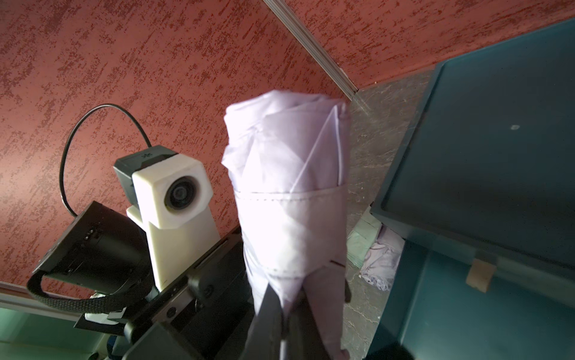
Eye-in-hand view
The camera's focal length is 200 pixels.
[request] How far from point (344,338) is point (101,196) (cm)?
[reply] 67.6
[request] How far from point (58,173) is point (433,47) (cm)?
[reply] 102.4
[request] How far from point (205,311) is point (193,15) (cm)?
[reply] 71.6
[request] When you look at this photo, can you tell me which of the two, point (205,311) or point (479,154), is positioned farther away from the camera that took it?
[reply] point (479,154)
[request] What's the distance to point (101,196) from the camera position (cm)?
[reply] 54.2
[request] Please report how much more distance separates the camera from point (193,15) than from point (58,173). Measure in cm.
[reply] 8.3
